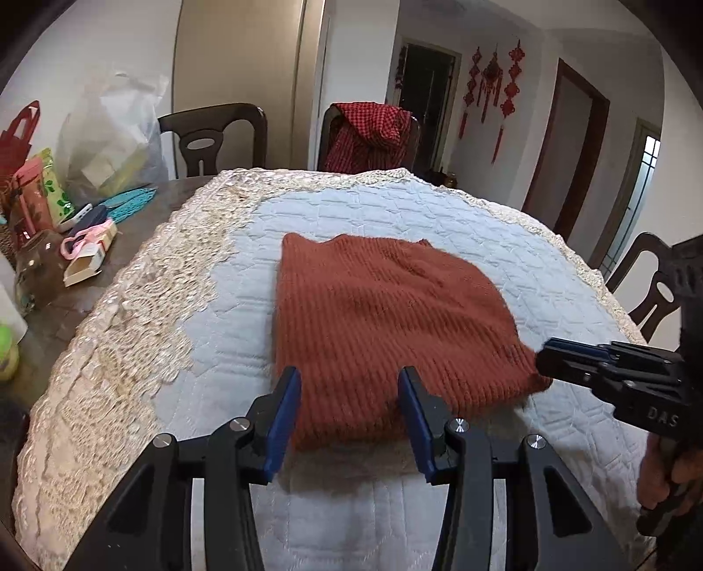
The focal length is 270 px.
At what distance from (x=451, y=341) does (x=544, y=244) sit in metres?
0.440

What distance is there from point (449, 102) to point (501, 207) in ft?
10.605

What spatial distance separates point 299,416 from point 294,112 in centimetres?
108.9

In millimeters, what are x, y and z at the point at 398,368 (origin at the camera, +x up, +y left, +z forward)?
(-35, -27, 138)

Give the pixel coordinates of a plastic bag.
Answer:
(114, 141)

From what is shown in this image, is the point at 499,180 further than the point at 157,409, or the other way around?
the point at 499,180

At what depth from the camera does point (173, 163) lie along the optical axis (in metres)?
0.687

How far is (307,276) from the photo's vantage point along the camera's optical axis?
7.69 inches

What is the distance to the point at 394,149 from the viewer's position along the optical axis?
907 mm

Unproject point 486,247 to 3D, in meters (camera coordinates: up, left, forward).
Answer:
(0.084, -0.211, 0.367)

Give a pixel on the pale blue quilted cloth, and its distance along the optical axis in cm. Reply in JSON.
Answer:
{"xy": [396, 211], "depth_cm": 41.1}

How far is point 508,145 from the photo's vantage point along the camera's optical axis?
1886 millimetres

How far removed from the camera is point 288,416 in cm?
9.2

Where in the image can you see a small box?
[86,264]

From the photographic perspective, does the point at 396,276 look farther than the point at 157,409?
Yes

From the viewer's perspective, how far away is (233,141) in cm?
74.6

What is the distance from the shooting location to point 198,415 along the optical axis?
142 millimetres

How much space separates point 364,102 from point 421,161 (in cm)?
298.1

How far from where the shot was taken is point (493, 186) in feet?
7.317

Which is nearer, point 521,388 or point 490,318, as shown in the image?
point 521,388

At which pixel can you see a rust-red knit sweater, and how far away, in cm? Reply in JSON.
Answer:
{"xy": [387, 316], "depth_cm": 17.7}
